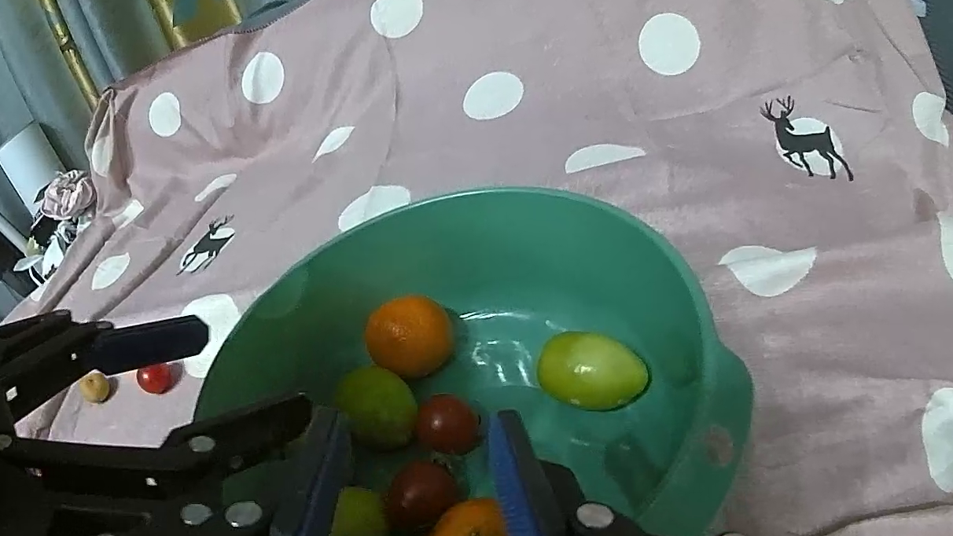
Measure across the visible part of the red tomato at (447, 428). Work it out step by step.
Real size ≈ 2.7 cm
Edges: (447, 394), (447, 453)
Size in pixels = 453 − 394 = 59 px
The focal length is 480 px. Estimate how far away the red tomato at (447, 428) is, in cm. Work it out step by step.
Depth = focal length × real size / size in pixels = 480 × 2.7 / 59 = 22.0 cm
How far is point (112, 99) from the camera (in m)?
0.629
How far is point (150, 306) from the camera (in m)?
0.414
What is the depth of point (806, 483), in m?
0.146
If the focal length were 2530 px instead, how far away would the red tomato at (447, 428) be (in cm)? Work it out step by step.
Depth = focal length × real size / size in pixels = 2530 × 2.7 / 59 = 115.8 cm
